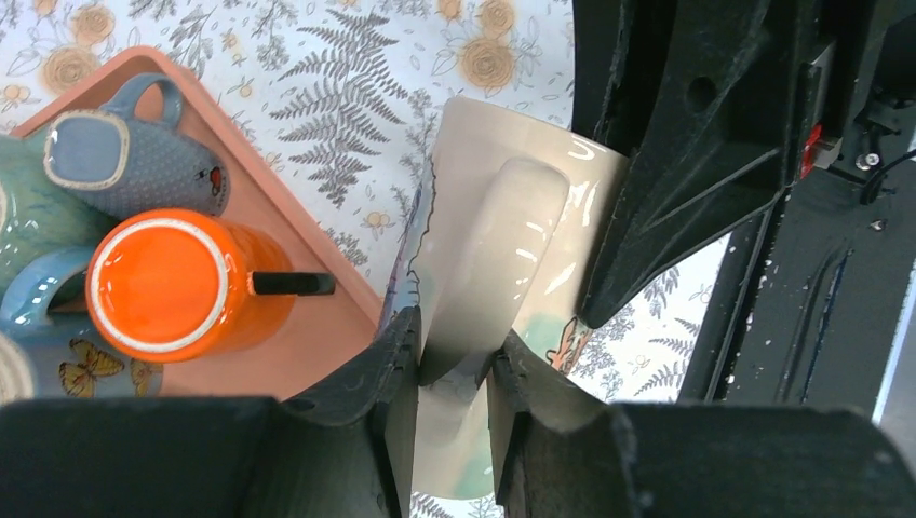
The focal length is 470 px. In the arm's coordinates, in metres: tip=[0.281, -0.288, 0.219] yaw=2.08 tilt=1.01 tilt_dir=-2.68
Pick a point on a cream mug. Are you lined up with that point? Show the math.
Cream mug: pixel (520, 182)
Spot straight below the gripper: (453, 322)
Offset right in the picture ≈ 0.015 m
Offset up in the picture ≈ 0.036 m
Picture right, in the arm's axes = (cos(yaw), sin(yaw)) = (cos(2.08), sin(2.08)) = (-0.487, 0.873)
Picture up, in the arm's axes = (-sin(yaw), cos(yaw)) = (-0.873, -0.487)
Move = offset right · picture right + offset up · picture up = 0.015 · (-0.487, 0.873) + 0.036 · (-0.873, -0.487) = (-0.039, -0.004) m
New position = tip + move = (0.281, -0.288) + (-0.039, -0.004) = (0.242, -0.292) m
Distance to move = √((-0.039)² + (-0.004)²) = 0.039 m
Lined up (within 0.02 m)? 0.039 ≥ 0.02, so no
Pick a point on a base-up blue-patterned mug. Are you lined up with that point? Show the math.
Base-up blue-patterned mug: pixel (135, 167)
Spot straight below the gripper: (453, 322)
Offset right in the picture ≈ -0.165 m
Offset up in the picture ≈ 0.082 m
Picture right, in the arm's axes = (cos(yaw), sin(yaw)) = (cos(2.08), sin(2.08)) = (-0.487, 0.873)
Picture up, in the arm's axes = (-sin(yaw), cos(yaw)) = (-0.873, -0.487)
Move = offset right · picture right + offset up · picture up = -0.165 · (-0.487, 0.873) + 0.082 · (-0.873, -0.487) = (0.009, -0.184) m
New position = tip + move = (0.281, -0.288) + (0.009, -0.184) = (0.290, -0.472) m
Distance to move = √(0.009² + (-0.184)²) = 0.184 m
Lined up (within 0.02 m)? 0.184 ≥ 0.02, so no
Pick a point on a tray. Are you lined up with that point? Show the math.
Tray: pixel (325, 334)
Spot straight below the gripper: (453, 322)
Offset right in the picture ≈ -0.080 m
Offset up in the picture ≈ -0.007 m
Picture right, in the arm's axes = (cos(yaw), sin(yaw)) = (cos(2.08), sin(2.08)) = (-0.487, 0.873)
Picture up, in the arm's axes = (-sin(yaw), cos(yaw)) = (-0.873, -0.487)
Move = offset right · picture right + offset up · picture up = -0.080 · (-0.487, 0.873) + (-0.007) · (-0.873, -0.487) = (0.045, -0.066) m
New position = tip + move = (0.281, -0.288) + (0.045, -0.066) = (0.326, -0.354) m
Distance to move = √(0.045² + (-0.066)²) = 0.080 m
Lined up (within 0.02 m)? 0.080 ≥ 0.02, so no
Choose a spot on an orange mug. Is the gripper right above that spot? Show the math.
Orange mug: pixel (196, 285)
Spot straight below the gripper: (453, 322)
Offset right in the picture ≈ -0.130 m
Offset up in the picture ≈ 0.019 m
Picture right, in the arm's axes = (cos(yaw), sin(yaw)) = (cos(2.08), sin(2.08)) = (-0.487, 0.873)
Picture up, in the arm's axes = (-sin(yaw), cos(yaw)) = (-0.873, -0.487)
Move = offset right · picture right + offset up · picture up = -0.130 · (-0.487, 0.873) + 0.019 · (-0.873, -0.487) = (0.047, -0.123) m
New position = tip + move = (0.281, -0.288) + (0.047, -0.123) = (0.328, -0.411) m
Distance to move = √(0.047² + (-0.123)²) = 0.132 m
Lined up (within 0.02 m)? 0.132 ≥ 0.02, so no
